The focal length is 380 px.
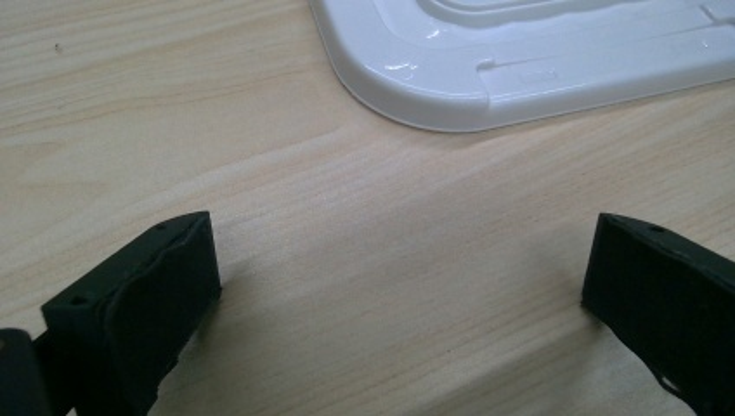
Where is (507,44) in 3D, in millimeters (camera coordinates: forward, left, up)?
(123, -46, 54)

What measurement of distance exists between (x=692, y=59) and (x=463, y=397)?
0.13 m

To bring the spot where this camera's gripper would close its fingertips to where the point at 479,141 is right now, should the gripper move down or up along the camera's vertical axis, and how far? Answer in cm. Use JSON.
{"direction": "up", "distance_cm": 2.9}

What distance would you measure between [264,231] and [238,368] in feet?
0.12

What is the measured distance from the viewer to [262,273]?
10.0cm

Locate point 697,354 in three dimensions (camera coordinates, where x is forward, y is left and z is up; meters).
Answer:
(0.062, -0.055, -0.024)

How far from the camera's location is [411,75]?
0.11 meters

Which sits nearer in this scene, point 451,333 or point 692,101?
point 451,333

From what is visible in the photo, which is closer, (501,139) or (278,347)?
(278,347)

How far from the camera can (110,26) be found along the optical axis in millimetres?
143

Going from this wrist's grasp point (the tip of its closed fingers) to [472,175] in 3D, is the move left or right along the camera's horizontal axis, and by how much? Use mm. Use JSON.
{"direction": "right", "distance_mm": 22}

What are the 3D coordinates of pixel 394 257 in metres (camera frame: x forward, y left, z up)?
(0.102, -0.007, -0.013)

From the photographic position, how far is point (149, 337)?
0.203ft

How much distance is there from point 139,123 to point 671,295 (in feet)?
0.48

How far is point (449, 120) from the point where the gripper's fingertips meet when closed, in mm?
38

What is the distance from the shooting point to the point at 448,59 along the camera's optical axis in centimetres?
11.8

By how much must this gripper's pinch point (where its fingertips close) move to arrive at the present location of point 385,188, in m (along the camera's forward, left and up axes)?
(-0.002, 0.004, 0.013)

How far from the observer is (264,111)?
4.89 inches

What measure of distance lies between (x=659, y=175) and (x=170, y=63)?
16.6 cm

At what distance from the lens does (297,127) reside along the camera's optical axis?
0.398 feet

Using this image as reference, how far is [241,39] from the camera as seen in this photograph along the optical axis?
0.458 feet

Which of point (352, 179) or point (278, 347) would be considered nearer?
point (278, 347)

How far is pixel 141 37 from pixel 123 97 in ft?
0.10

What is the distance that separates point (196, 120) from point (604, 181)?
12.9cm

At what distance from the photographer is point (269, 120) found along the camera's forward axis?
0.402 ft
